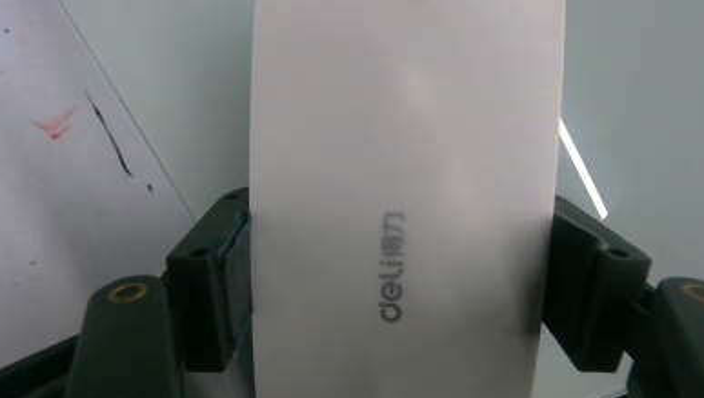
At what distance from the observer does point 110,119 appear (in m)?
0.11

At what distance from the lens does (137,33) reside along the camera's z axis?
0.11 metres

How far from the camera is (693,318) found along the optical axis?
0.198 ft

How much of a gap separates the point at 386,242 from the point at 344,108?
30 millimetres

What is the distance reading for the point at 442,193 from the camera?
0.08 metres

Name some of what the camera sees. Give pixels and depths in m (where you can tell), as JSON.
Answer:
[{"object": "eraser", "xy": [408, 191], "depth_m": 0.084}, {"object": "board", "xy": [653, 77]}]

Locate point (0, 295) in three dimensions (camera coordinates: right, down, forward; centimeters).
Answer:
(-6.8, 1.9, 7.6)

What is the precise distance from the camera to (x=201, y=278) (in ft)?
0.23

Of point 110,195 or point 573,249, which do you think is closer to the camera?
point 573,249

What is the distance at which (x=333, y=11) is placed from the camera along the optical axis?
8.1cm

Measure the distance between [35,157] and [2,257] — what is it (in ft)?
0.08

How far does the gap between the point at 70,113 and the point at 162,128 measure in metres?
0.02

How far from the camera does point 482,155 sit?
82 mm

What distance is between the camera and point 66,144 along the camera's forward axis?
0.10 m

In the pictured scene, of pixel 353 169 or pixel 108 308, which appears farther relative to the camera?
pixel 353 169

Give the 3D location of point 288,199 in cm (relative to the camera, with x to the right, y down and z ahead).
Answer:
(-1.4, 0.0, 8.6)

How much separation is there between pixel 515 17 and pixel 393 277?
5.9cm

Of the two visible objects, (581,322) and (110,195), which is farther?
(110,195)
